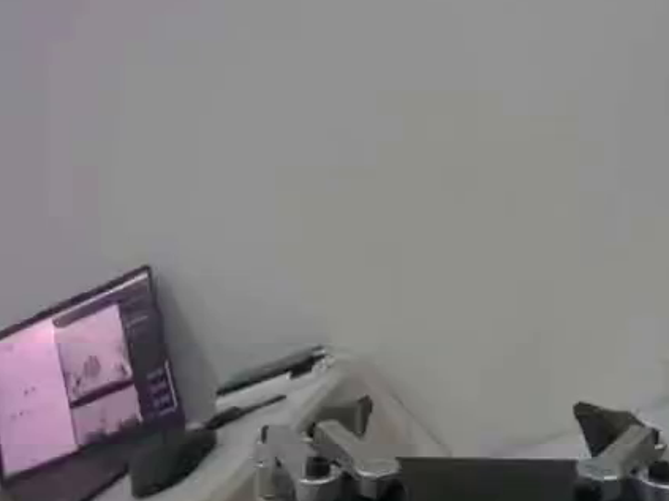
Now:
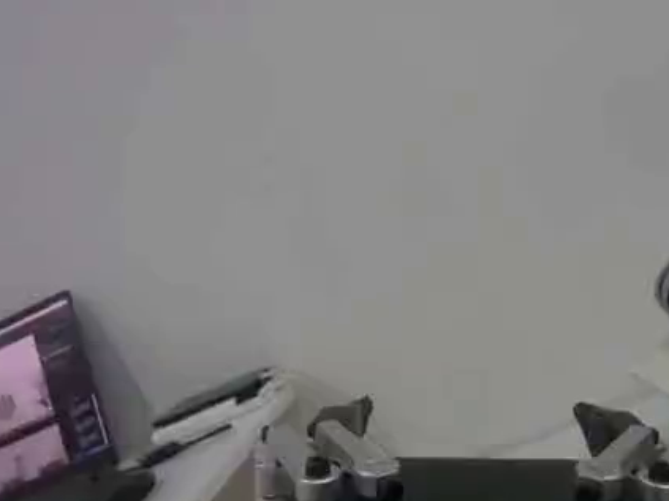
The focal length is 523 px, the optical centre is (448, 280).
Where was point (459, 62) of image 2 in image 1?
[516, 58]
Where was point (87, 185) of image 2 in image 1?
[169, 169]
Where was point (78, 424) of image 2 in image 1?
[152, 386]
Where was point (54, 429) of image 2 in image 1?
[132, 389]
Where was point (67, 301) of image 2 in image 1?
[147, 274]
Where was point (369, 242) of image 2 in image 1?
[422, 231]
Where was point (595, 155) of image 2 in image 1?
[648, 152]
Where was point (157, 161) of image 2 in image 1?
[230, 149]
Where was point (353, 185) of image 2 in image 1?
[409, 176]
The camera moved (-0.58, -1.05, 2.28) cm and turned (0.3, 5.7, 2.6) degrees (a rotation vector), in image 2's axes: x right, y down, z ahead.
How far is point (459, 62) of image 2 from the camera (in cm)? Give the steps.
Same point in image 1: (516, 58)
Lens distortion: small
With the camera's turn undone = (516, 58) rotated by (-0.3, -5.7, -2.6) degrees = (454, 61)
Parallax in x = 454 − 459 = -5 px, too small to triangulate
Depth ≈ 62.5 cm
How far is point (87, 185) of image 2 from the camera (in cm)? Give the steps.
Same point in image 1: (169, 169)
Lens distortion: small
With the camera's turn undone = (169, 169) rotated by (-0.3, -5.7, -2.6) degrees = (93, 180)
Parallax in x = 93 − 87 = 6 px, too small to triangulate
Depth ≈ 69.9 cm
